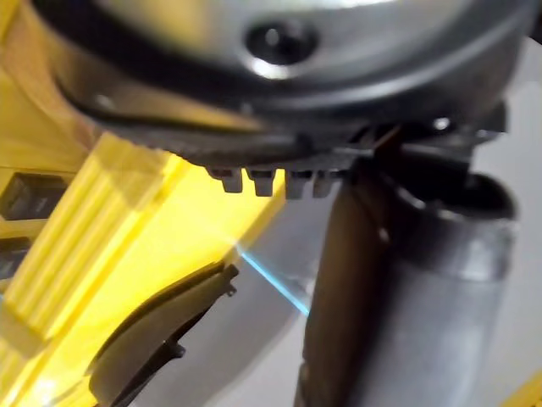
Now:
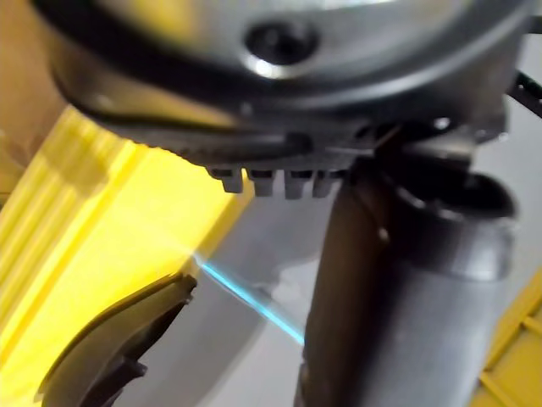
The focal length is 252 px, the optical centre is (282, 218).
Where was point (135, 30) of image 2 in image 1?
on the gripper
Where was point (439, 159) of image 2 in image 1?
on the gripper
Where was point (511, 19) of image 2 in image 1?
on the gripper
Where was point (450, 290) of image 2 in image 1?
moved
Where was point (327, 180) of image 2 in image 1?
on the gripper
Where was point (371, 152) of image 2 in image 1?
on the gripper
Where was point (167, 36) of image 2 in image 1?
on the gripper
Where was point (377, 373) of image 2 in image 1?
on the gripper
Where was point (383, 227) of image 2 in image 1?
on the gripper
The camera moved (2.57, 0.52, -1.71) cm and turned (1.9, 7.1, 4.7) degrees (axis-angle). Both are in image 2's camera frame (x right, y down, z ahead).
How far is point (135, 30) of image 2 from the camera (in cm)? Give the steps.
Match in image 1: it moves with the camera, so can't triangulate
Estimated depth ≈ 3.8 cm
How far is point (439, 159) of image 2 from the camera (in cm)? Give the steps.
Match in image 1: it moves with the camera, so can't triangulate
Estimated depth ≈ 5.2 cm
